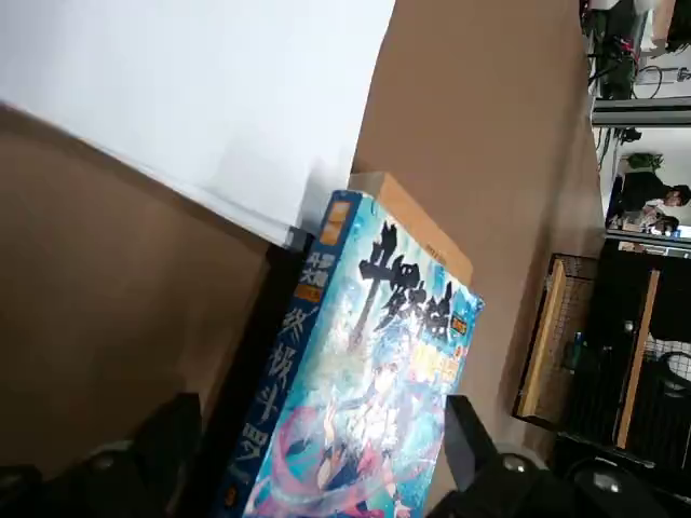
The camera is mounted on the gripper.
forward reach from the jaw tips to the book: 1.4 cm
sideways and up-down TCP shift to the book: right by 0.6 cm; down by 2.2 cm
